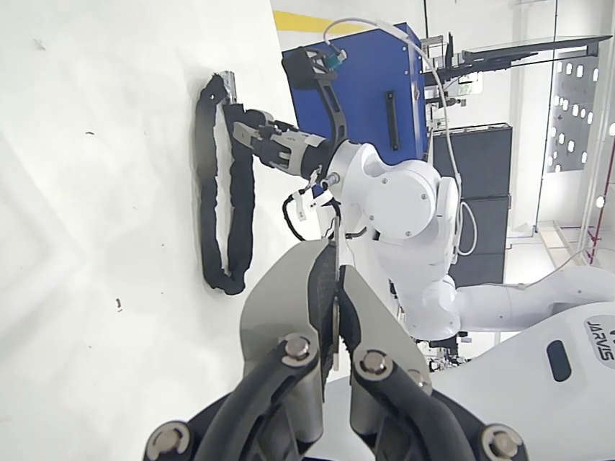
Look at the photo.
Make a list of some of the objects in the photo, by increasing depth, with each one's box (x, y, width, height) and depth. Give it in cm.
1. blue metal cabinet: [291, 29, 136, 136], 81.5 cm
2. dark gray cabinet: [434, 125, 78, 162], 357.5 cm

